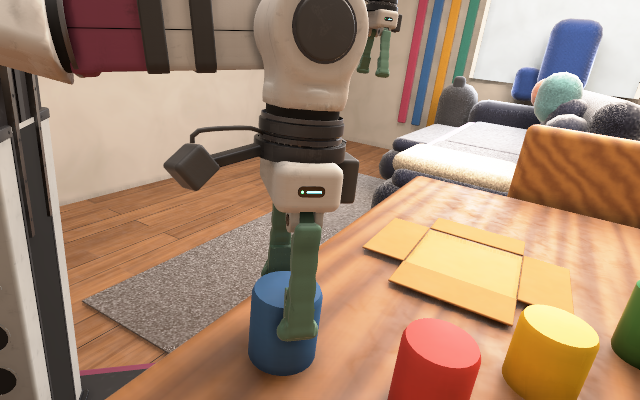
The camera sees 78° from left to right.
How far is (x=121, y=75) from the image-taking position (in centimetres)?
245.4

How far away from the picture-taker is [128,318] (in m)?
1.476

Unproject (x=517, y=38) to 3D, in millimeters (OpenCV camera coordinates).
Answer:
(1962, -1604, 3940)

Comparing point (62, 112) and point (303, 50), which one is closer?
point (303, 50)

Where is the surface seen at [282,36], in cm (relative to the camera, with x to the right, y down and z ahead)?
(-2.3, -10.1, 24.4)

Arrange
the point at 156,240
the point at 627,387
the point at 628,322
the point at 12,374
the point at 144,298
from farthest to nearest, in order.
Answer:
the point at 156,240
the point at 144,298
the point at 12,374
the point at 628,322
the point at 627,387

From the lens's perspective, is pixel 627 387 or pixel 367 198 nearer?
pixel 627 387

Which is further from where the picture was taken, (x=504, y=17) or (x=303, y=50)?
(x=504, y=17)

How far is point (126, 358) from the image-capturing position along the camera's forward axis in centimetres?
131.1

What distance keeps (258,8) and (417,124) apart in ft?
14.959

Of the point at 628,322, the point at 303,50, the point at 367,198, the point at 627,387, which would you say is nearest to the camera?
the point at 303,50

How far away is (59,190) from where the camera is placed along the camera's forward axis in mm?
2308

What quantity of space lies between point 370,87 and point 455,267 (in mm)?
4569

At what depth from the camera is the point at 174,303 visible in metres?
1.590

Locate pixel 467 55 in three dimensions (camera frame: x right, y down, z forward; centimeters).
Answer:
(156.4, -153.2, 420.6)

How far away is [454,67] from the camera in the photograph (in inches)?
170.20

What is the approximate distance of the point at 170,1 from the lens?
0.273 metres

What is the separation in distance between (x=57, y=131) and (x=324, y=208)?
2459 mm

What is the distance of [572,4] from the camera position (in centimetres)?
366.5

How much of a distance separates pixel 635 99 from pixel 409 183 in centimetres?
394.8

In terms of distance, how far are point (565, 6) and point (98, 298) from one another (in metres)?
4.395

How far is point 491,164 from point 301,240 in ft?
5.847

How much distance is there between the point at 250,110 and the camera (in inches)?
143.10
